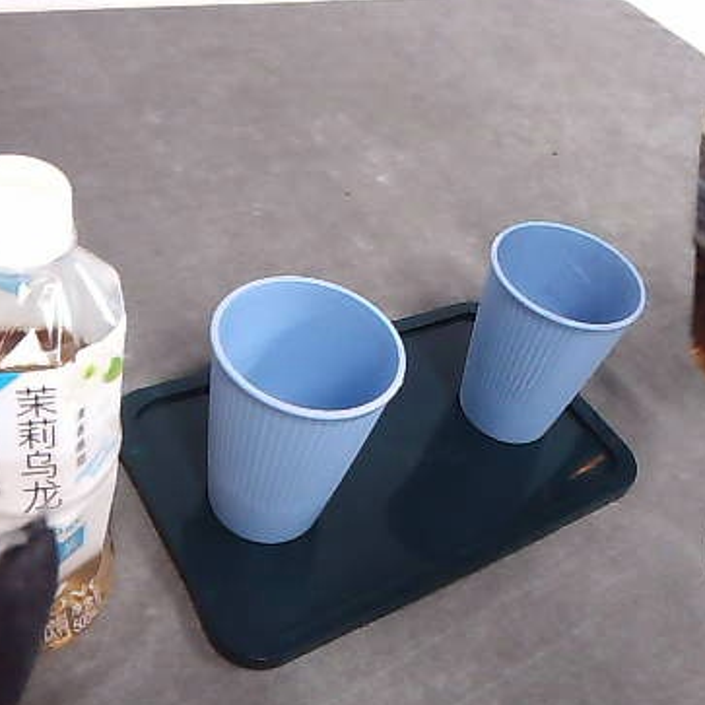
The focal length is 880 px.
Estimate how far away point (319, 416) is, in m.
0.344
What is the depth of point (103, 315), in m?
0.269
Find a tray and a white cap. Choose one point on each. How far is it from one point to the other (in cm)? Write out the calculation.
Tray: at (436, 500), depth ~ 46.9 cm
White cap: at (12, 224), depth ~ 23.7 cm
Gap in the image plane ~ 17.4 cm
Depth gap = 46.9 - 23.7 = 23.2 cm
Straight-line distance = sqrt(gap in the image plane**2 + depth gap**2) = sqrt(17.4**2 + 23.2**2) = 29.0 cm
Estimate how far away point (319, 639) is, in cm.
39.2
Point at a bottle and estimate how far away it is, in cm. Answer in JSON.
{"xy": [16, 321], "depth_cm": 25.2}
